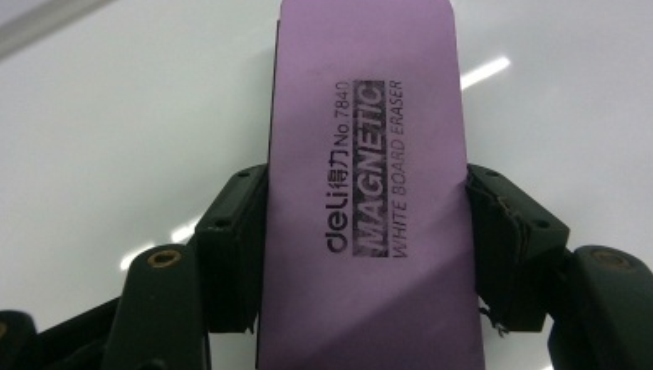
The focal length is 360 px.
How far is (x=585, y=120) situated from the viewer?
12.1 cm

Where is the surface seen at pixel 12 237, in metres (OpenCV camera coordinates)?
(-0.117, 0.020, 0.134)

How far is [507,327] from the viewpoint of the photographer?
0.230 feet

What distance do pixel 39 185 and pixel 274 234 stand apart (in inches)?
4.56

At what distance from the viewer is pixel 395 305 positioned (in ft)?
0.251

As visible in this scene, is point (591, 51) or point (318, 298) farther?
point (591, 51)

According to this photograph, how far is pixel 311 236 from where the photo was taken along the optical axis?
0.079m

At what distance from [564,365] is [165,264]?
0.230 feet

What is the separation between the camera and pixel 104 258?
5.04 inches

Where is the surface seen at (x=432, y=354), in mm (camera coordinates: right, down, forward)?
(22, 35, 75)

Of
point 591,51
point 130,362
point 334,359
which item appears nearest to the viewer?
point 130,362

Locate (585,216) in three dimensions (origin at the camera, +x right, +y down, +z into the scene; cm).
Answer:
(8.1, 1.0, 11.3)

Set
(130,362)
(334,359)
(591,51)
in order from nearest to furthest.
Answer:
(130,362) → (334,359) → (591,51)

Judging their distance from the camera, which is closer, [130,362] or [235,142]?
[130,362]

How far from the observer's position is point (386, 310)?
7.6cm

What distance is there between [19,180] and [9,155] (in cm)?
1.3

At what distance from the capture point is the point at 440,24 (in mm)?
91

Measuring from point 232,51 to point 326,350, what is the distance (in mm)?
119

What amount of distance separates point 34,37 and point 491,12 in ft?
0.636

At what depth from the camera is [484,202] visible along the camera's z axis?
0.251 feet

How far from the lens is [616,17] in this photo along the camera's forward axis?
13.0 centimetres

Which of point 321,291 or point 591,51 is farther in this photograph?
point 591,51
